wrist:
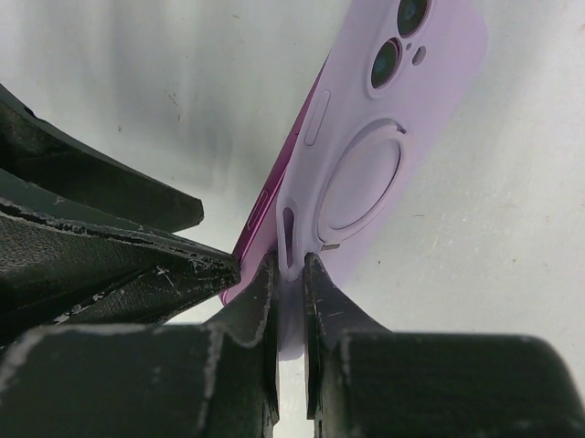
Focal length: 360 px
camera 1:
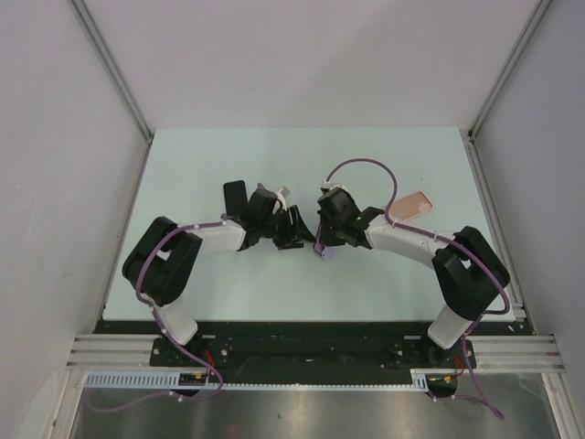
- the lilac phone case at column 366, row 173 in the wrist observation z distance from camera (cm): 15.2
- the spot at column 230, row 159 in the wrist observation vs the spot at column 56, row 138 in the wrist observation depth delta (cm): 5.6
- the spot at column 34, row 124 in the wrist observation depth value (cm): 13.6
